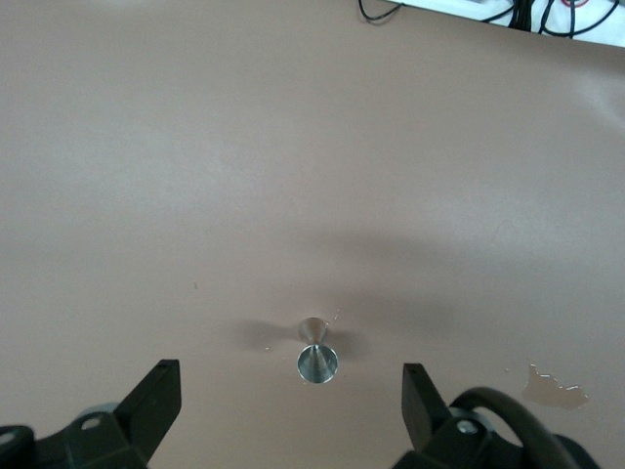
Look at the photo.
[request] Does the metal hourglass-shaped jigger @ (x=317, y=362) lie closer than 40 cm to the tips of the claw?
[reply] yes
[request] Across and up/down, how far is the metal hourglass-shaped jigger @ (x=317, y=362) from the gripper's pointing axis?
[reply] 1.3 cm to the right and 11.3 cm down
